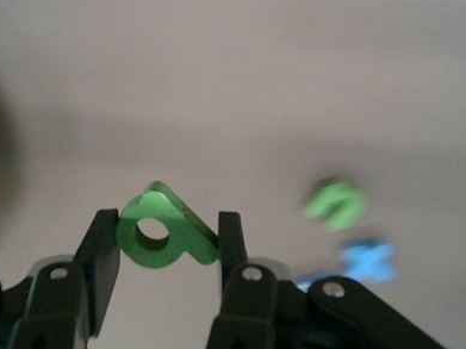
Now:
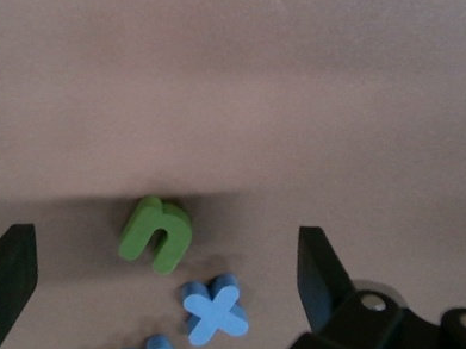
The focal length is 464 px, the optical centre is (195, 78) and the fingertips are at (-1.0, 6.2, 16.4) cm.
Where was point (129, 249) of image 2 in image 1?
[312, 210]
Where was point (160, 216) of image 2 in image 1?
[343, 191]
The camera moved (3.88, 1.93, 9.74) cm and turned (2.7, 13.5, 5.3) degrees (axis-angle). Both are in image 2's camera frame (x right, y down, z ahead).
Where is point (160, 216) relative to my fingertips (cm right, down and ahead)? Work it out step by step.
In image 1: (343, 191)
Lens distortion: small
Without the rotation = (343, 191) rotated by (-2.7, -13.5, -5.3) degrees = (240, 200)
Parallax in x = 240 - 160 = 80 px
Pixels from centre = 240 - 195 = 45 px
Depth = (focal length × move right - pixels from centre × move ahead) / parallax = (464 × 3.88 - 45 × 9.74) / 80 = (1800.32 - 438.3) / 80 = 1362.02 / 80 = 17.0 cm
Right of the camera = (x - centre x) × depth / focal length = (160 - 195) × 17.0 / 464 = -1.3 cm
Down from the camera = (y - centre y) × depth / focal length = (216 - 78) × 17.0 / 464 = 5.1 cm
Offset = (right, down, depth) - fingertips = (-1.3, 5.1, 17.0) - (-1.0, 6.2, 16.4) = (-0.3, -1.1, 0.6) cm
Would the fingertips close on that exact spot? maybe
